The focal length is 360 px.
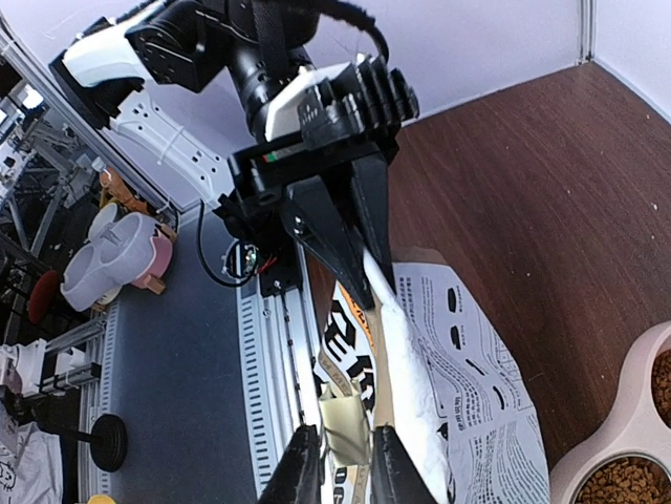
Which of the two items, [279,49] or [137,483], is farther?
[137,483]

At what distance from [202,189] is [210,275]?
0.624ft

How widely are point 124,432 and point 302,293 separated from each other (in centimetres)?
41.8

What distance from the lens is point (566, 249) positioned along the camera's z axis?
404mm

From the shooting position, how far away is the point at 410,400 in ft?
0.492

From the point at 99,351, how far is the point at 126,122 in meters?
0.528

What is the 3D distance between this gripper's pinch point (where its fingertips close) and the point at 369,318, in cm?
10.1

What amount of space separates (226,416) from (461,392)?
1.282 feet

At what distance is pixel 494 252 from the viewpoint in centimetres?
44.5

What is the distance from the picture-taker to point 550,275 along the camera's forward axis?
0.397m

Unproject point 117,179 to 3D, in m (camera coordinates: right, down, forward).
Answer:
(-0.482, -0.151, 0.657)

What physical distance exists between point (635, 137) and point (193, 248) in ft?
2.782

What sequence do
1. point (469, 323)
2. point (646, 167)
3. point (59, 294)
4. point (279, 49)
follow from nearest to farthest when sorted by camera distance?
point (279, 49) → point (469, 323) → point (646, 167) → point (59, 294)

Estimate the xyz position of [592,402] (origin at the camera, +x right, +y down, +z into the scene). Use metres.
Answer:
(0.280, 0.170, 0.301)

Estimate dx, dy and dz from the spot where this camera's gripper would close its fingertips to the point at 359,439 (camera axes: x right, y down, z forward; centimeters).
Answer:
(0.4, 0.1, 0.2)

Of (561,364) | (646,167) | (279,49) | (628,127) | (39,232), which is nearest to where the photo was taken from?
(279,49)

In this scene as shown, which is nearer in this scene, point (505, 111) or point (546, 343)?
point (546, 343)

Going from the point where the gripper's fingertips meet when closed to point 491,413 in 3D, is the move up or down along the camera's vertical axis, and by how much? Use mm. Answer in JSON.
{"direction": "down", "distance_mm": 47}

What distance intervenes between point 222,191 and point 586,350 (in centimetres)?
49.7

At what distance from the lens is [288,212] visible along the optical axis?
199 millimetres

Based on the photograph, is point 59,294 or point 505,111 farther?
point 59,294

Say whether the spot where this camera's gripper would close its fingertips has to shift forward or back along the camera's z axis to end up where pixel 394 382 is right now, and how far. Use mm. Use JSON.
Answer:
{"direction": "forward", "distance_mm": 64}

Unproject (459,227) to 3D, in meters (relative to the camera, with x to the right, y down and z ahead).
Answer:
(0.168, -0.031, 0.484)

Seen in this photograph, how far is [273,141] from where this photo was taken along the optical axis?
0.598 ft

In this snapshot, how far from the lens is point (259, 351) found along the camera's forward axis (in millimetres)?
495

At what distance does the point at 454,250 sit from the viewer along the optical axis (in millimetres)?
470

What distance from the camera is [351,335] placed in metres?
0.232
